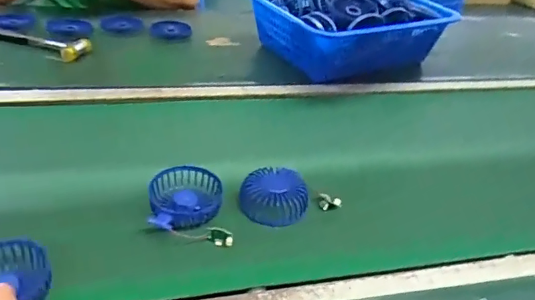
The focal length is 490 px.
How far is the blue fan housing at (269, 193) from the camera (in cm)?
62.1
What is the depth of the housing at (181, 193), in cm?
58.4
